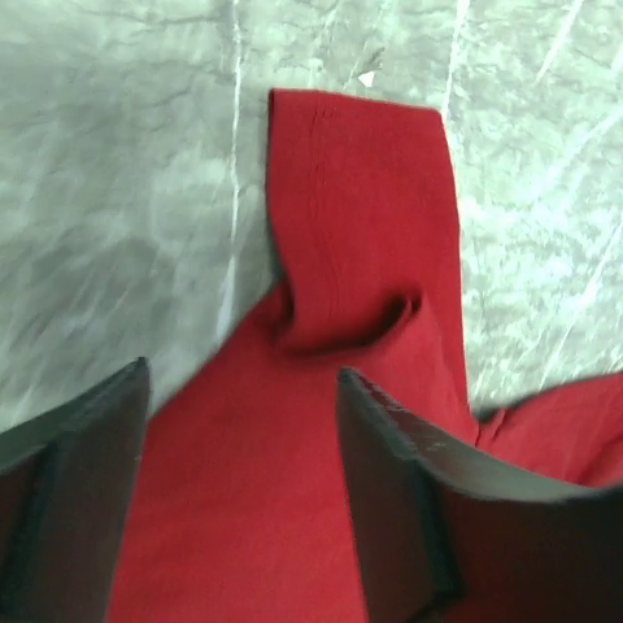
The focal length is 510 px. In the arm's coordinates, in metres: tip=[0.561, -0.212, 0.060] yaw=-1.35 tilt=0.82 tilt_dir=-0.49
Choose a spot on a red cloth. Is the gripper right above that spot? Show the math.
Red cloth: pixel (239, 537)
Spot straight below the gripper: (187, 340)
Offset right in the image ≈ 0.020 m
Offset up in the image ≈ -0.093 m
Image right, in the arm's axes = (cos(yaw), sin(yaw)) = (cos(-1.35), sin(-1.35)) = (0.219, -0.976)
Image up, in the arm's axes = (-sin(yaw), cos(yaw)) = (0.976, 0.219)
Move = offset right × image right + offset up × image up = 0.020 × (0.219, -0.976) + (-0.093) × (0.976, 0.219) = (-0.086, -0.040) m
Goal = tip + move = (0.561, -0.212) + (-0.086, -0.040) = (0.475, -0.252) m
Length of the move = √((-0.086)² + (-0.040)²) = 0.095 m
Lined up (within 0.02 m)? 0.095 ≥ 0.02, so no
